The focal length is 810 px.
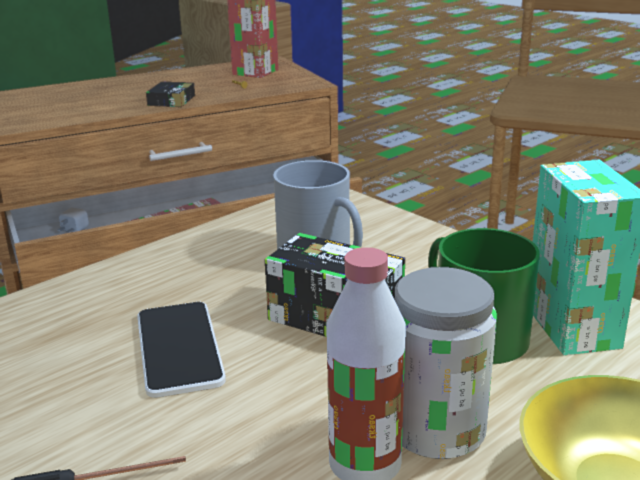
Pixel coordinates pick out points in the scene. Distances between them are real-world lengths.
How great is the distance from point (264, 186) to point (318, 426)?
115.6cm

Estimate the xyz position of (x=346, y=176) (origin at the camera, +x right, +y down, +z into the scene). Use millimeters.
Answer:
(29, -70, 894)

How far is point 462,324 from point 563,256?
0.677 ft

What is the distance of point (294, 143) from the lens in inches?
64.07

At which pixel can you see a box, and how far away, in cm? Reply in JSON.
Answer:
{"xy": [585, 255], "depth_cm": 72.1}

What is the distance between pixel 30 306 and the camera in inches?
34.23

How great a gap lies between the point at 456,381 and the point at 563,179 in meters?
0.245

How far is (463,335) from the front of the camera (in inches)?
23.18

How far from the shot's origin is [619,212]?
0.707m

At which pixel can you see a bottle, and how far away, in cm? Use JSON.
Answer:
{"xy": [365, 372], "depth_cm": 57.1}

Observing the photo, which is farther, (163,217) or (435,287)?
(163,217)

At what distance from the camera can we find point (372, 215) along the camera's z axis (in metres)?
1.063

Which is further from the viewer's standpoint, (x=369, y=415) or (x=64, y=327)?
(x=64, y=327)

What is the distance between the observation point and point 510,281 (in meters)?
0.719

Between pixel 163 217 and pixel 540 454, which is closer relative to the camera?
pixel 540 454

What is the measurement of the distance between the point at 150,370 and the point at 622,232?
1.448 ft

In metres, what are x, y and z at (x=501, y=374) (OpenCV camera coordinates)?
(0.166, 0.123, 0.742)

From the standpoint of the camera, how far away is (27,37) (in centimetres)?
212.3

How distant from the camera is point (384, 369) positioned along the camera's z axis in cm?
57.3
